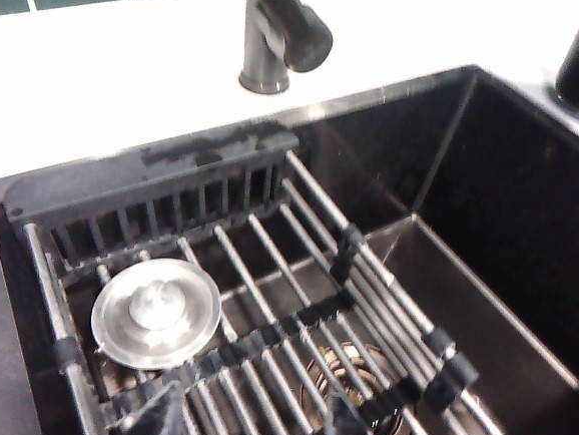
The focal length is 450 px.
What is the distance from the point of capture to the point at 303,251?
513 millimetres

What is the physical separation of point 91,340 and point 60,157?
0.434 ft

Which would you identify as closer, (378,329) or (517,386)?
(378,329)

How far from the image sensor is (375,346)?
344 millimetres

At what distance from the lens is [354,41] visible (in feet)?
1.671

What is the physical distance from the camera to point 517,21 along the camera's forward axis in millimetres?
590

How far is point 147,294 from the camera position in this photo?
31.8 cm

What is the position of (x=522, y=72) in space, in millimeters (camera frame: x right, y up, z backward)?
(256, 159, -498)

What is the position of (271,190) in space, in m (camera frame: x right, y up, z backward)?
(-0.015, 0.023, -0.396)

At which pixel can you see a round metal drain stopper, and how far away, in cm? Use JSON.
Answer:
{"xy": [155, 311], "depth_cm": 31.1}

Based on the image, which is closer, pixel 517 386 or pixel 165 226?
pixel 165 226

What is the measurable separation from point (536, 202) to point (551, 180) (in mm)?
29

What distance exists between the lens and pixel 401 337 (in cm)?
30.4

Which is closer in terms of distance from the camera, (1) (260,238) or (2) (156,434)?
(2) (156,434)

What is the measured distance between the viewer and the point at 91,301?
349 mm

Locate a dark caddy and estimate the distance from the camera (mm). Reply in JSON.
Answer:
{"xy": [171, 191], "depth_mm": 336}

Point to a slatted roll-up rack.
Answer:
[301,309]

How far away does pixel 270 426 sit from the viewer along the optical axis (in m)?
0.290

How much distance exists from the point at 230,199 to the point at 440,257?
308 millimetres

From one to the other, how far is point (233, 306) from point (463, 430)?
0.878 feet
